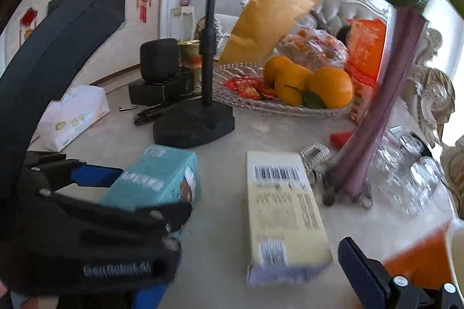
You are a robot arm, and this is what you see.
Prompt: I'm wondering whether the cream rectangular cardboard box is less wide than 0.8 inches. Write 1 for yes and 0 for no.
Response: 0

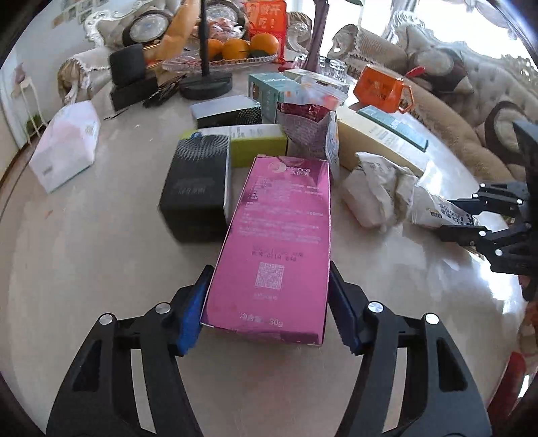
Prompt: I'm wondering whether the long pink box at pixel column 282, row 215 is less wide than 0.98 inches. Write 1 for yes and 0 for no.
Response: 0

